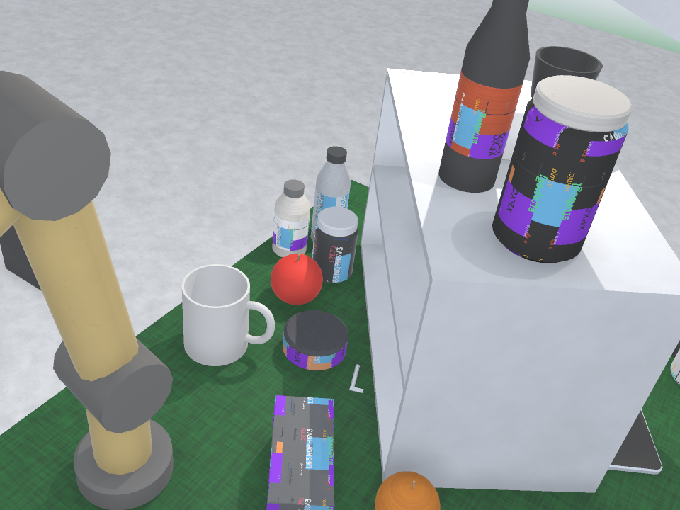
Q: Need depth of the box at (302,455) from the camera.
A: 72.1cm, roughly.
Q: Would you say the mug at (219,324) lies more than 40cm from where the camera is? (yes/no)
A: yes
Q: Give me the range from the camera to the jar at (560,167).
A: Close to 57.8cm.
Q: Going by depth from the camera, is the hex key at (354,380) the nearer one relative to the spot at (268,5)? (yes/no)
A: yes
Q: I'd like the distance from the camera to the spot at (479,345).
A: Maybe 65.6cm.
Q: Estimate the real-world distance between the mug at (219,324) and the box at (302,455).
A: 21.0cm or so.
